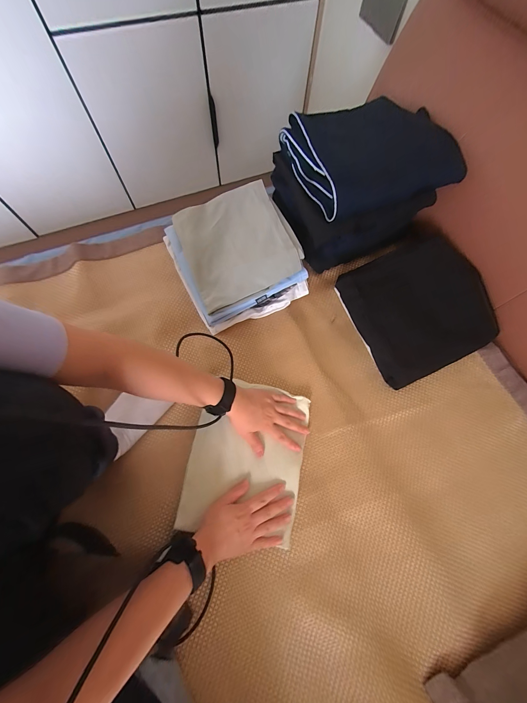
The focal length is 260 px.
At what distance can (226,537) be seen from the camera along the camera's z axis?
1.309ft

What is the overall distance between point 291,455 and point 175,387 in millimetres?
248

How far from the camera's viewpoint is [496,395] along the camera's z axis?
521mm

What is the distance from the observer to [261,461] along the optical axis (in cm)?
46.9

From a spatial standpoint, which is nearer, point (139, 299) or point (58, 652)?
point (58, 652)

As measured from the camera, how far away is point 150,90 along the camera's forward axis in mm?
939

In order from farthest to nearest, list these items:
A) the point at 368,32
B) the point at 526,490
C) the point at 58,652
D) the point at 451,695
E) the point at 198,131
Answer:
the point at 198,131 → the point at 368,32 → the point at 526,490 → the point at 451,695 → the point at 58,652

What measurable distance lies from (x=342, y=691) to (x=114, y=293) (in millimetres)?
771

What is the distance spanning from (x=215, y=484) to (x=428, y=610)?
0.383 meters

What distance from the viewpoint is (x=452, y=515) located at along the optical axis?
0.443 metres

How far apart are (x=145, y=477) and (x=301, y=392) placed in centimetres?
33.3

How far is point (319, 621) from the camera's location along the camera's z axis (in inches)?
15.24

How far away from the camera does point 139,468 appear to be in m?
0.497

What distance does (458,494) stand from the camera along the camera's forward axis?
1.498ft

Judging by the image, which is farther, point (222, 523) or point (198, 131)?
point (198, 131)

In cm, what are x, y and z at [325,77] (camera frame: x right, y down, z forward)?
(23.3, -101.5, 99.3)

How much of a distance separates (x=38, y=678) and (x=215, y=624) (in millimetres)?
236

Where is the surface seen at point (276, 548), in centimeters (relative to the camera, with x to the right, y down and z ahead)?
(2.2, 32.2, 42.3)

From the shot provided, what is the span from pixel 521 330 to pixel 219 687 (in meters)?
0.789

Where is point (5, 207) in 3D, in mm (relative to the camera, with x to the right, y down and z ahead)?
(-947, -525, 996)

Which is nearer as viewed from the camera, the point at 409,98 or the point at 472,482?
the point at 472,482

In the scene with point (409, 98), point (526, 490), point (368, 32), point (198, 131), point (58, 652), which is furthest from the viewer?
point (198, 131)

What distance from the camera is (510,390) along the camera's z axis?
0.524 metres
